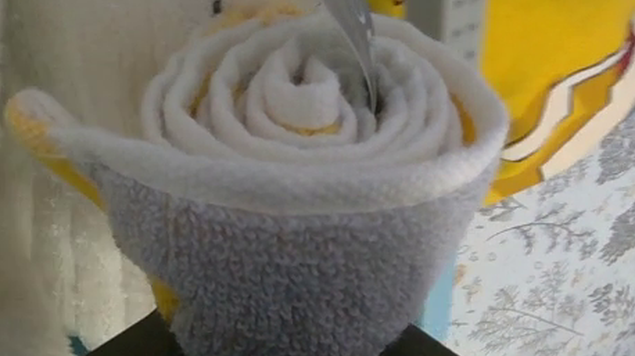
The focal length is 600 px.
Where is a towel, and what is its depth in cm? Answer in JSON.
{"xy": [287, 202], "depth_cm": 7.9}
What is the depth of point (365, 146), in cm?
8.7
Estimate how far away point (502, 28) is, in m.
0.170
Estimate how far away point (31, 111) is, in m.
0.092
